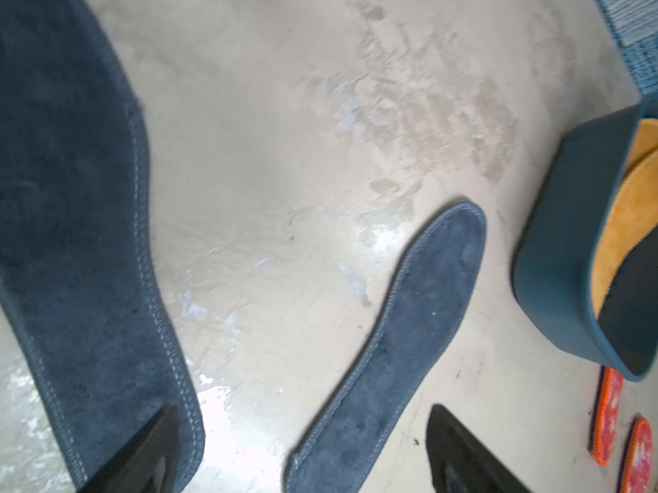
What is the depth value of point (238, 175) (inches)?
6.8 inches
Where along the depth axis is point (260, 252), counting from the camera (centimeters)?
18.0 centimeters
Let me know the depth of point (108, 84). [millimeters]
136 millimeters
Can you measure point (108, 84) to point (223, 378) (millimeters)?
154 millimeters
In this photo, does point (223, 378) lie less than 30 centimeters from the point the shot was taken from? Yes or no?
yes
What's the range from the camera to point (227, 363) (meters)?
0.171 meters
